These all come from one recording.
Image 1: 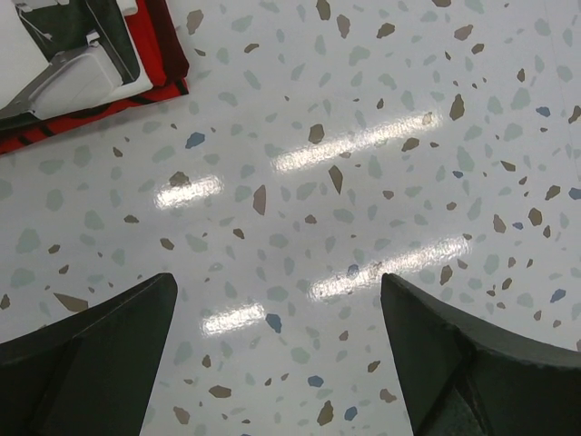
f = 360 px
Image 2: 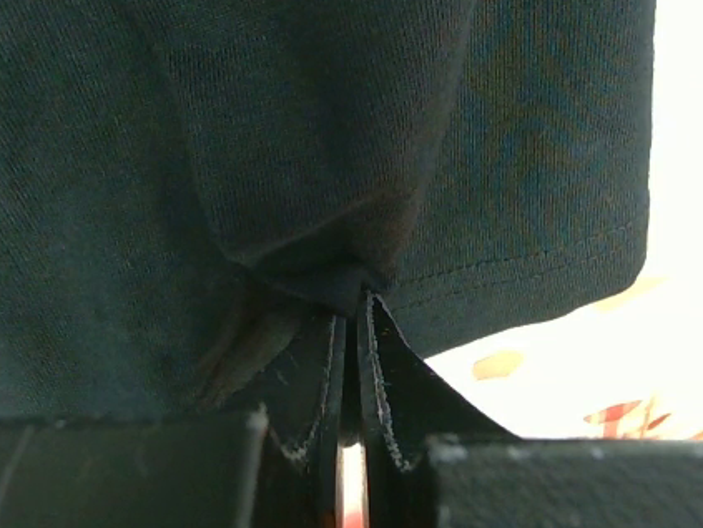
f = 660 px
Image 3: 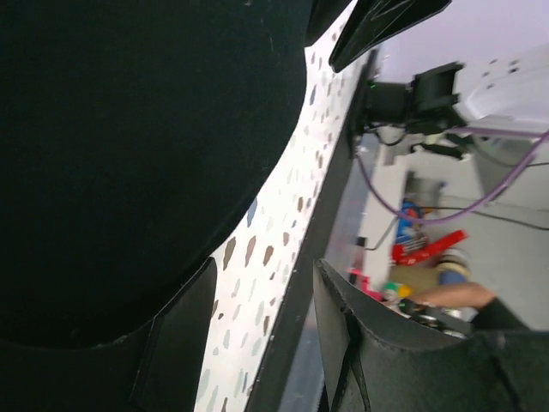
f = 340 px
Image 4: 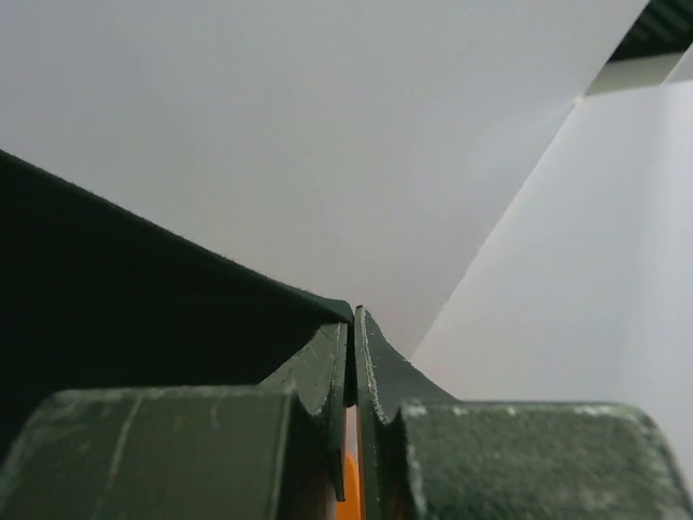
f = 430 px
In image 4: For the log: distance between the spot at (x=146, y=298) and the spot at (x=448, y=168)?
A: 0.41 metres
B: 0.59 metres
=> B: 0.59 metres
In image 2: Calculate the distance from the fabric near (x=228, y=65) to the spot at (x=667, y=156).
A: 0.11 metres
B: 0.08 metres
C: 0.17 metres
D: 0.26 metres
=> A: 0.11 metres
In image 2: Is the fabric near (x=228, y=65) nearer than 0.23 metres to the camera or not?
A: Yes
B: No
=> A: Yes
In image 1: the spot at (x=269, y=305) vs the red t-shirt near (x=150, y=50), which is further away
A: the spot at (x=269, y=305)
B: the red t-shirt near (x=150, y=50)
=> A: the spot at (x=269, y=305)
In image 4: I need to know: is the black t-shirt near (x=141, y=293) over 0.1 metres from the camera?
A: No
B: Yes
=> B: Yes
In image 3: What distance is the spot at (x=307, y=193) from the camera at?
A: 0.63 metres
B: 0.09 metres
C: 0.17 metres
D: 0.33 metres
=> D: 0.33 metres
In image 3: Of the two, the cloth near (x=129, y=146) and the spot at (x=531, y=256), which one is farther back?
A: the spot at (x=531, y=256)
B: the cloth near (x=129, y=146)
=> A: the spot at (x=531, y=256)
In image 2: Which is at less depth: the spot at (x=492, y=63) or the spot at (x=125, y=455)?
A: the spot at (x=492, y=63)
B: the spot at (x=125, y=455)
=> B: the spot at (x=125, y=455)
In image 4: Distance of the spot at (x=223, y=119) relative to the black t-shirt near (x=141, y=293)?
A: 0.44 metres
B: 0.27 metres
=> A: 0.44 metres
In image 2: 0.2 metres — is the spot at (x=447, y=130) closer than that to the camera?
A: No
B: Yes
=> B: Yes
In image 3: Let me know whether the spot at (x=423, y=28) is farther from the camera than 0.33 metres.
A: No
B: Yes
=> B: Yes
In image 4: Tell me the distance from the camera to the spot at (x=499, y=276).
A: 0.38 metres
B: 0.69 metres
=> B: 0.69 metres
